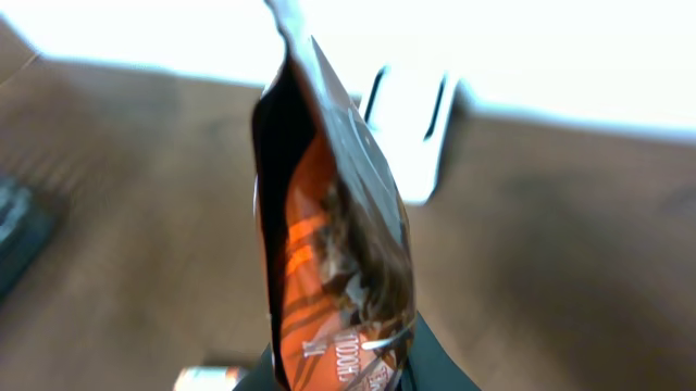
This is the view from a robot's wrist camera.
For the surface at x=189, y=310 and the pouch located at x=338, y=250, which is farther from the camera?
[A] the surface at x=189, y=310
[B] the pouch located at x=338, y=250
A
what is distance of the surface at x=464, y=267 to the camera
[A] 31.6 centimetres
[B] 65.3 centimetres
A
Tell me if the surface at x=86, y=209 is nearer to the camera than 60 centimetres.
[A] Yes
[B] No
A
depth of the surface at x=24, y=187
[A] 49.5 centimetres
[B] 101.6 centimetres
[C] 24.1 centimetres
A
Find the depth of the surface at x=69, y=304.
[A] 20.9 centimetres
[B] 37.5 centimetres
B
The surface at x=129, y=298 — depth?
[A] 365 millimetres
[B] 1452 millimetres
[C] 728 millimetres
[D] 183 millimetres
A
